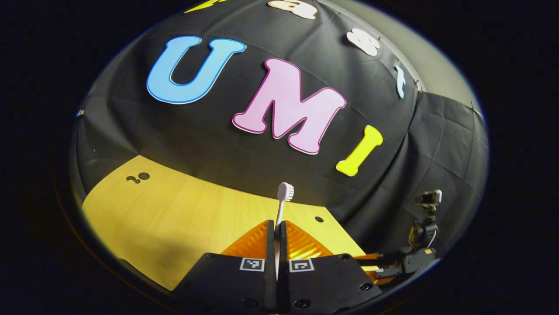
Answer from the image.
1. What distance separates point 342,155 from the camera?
~60.4 cm
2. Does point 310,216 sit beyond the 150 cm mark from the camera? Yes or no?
no
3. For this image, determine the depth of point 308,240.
~9.7 cm
